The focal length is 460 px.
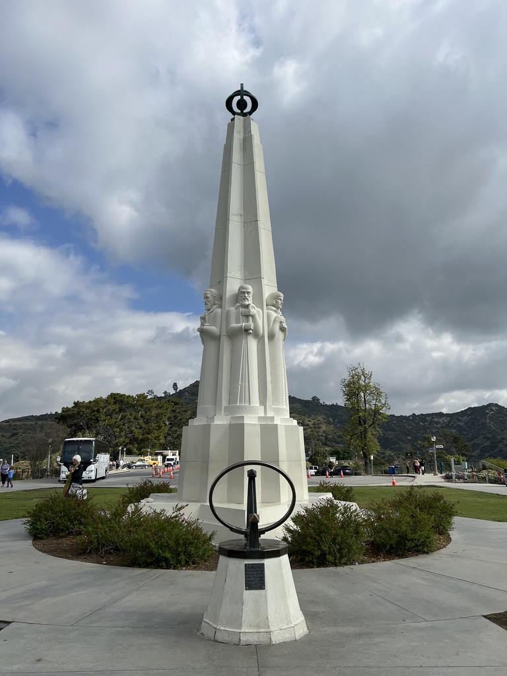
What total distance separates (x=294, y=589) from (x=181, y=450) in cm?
711

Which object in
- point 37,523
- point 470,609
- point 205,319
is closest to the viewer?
point 470,609

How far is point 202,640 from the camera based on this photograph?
171 inches

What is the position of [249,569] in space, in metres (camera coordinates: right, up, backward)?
(-0.04, -2.17, -4.36)

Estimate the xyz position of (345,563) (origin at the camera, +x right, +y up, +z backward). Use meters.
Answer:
(1.49, -3.65, -7.52)

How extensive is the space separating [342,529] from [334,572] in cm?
78

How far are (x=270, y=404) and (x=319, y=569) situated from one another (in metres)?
4.34

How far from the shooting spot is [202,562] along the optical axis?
7625mm

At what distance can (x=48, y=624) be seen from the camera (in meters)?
4.84

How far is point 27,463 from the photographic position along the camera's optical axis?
65500 millimetres

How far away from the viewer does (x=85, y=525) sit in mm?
9703

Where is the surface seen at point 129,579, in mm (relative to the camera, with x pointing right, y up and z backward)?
(-1761, -3443, -6605)

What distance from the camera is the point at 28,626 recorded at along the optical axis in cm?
475

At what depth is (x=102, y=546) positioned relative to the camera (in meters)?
8.23

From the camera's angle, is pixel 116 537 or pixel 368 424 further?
pixel 368 424

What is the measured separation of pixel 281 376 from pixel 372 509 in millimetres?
3944

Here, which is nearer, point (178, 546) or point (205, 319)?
point (178, 546)

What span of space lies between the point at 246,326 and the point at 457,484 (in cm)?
2529

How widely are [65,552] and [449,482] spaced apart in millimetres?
29237

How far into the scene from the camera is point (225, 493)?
9.95 m

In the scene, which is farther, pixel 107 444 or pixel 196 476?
pixel 107 444

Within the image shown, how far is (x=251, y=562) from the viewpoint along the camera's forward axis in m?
4.38

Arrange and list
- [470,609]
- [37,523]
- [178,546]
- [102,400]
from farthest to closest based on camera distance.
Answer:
[102,400], [37,523], [178,546], [470,609]
